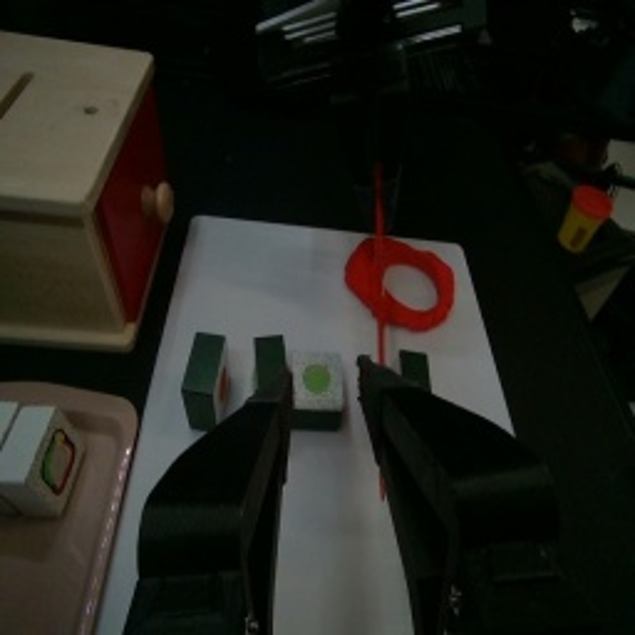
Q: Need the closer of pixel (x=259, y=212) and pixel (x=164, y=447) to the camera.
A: pixel (x=164, y=447)
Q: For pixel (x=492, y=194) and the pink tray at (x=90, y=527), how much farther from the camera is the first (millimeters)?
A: 232 mm
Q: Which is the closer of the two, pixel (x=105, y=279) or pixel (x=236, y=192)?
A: pixel (x=105, y=279)
